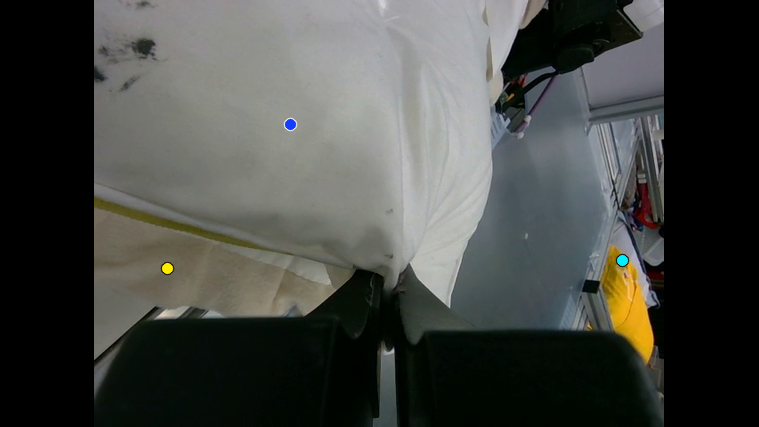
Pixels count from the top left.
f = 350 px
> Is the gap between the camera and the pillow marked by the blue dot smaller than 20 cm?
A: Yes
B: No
A: Yes
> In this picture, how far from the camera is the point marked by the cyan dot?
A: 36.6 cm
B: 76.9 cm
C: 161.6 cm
C: 161.6 cm
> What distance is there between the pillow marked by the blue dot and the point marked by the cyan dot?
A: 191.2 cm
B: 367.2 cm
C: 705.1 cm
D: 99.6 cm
A: 191.2 cm
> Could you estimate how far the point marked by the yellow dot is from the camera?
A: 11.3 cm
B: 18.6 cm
B: 18.6 cm
